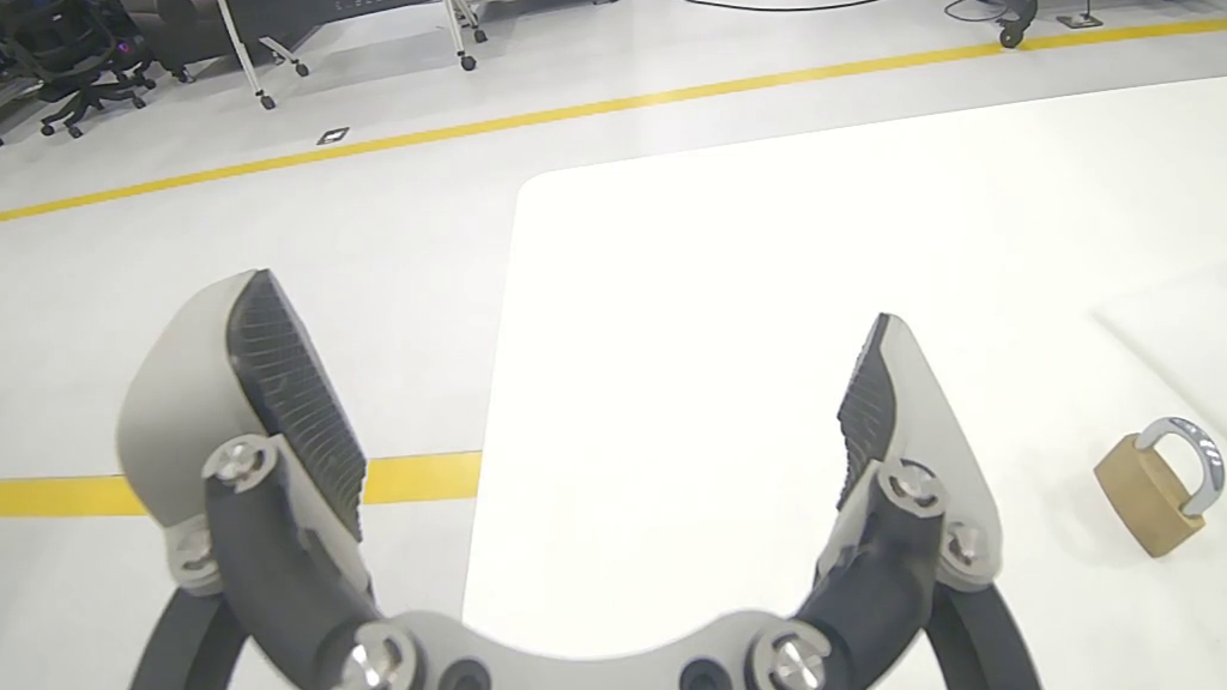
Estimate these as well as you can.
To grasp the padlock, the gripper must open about 5 cm.
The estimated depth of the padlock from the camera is 24 cm.
